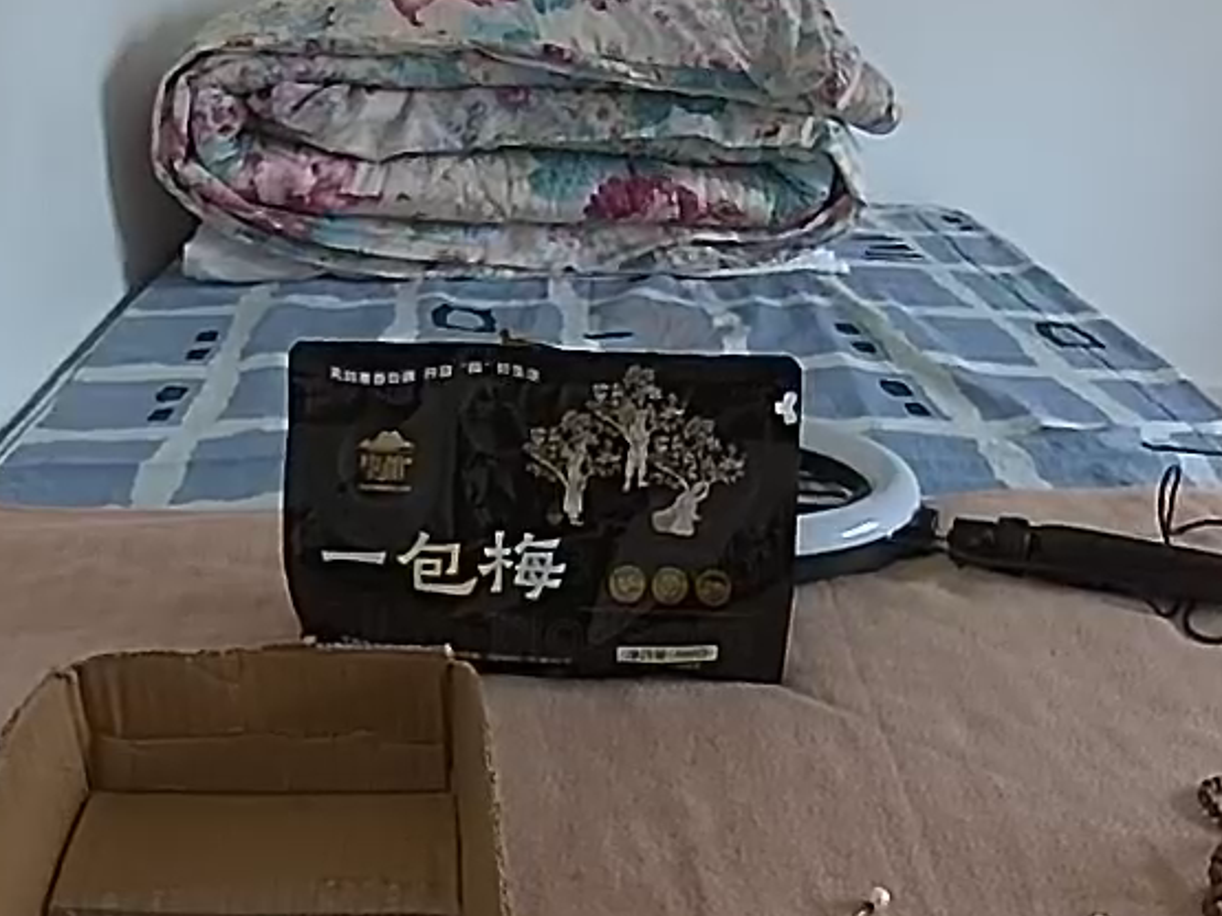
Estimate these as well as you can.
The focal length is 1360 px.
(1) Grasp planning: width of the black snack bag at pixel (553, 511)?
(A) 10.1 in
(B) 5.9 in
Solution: (B)
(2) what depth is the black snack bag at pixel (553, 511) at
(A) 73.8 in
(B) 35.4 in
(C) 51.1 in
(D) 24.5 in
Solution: (D)
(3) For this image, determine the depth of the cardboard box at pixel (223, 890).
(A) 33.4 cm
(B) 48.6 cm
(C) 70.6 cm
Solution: (B)
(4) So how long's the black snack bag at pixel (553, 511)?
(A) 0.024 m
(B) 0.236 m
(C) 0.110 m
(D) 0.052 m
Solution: (B)
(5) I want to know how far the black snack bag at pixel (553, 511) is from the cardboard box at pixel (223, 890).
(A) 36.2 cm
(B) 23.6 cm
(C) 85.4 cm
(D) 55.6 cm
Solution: (B)
